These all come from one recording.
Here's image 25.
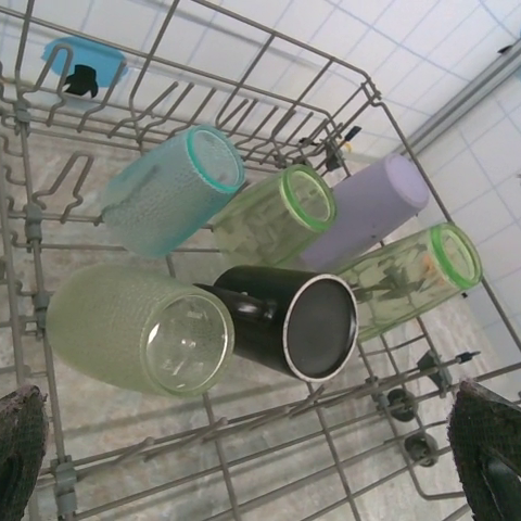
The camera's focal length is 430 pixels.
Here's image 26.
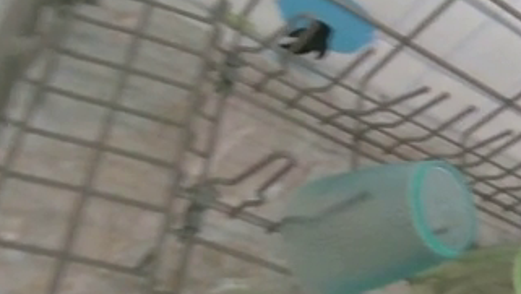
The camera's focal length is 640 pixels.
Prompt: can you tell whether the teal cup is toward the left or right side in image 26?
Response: right

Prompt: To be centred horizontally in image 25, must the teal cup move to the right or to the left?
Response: right

